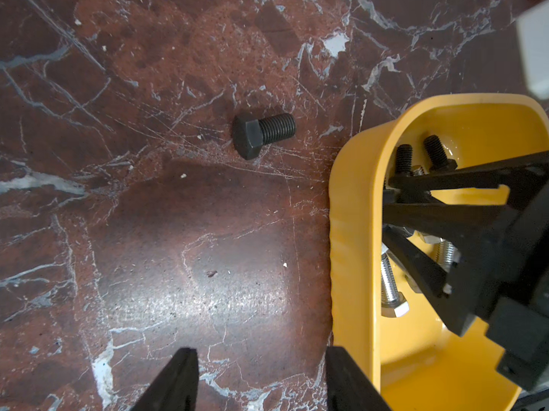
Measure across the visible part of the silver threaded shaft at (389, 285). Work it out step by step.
Physical span: about 3.4 cm
Opposite edges: (389, 261), (390, 303)
Span in the image = sqrt((390 - 389)^2 + (303 - 261)^2) = 42 px
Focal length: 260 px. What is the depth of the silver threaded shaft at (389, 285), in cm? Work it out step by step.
Distance = focal length * physical span / span in the image = 260 * 3.4 / 42 = 21.0 cm
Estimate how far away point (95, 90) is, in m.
0.14
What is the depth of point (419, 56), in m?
0.21
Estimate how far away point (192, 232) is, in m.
0.17
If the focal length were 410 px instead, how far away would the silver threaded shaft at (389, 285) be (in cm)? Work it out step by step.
Distance = focal length * physical span / span in the image = 410 * 3.4 / 42 = 33.2 cm
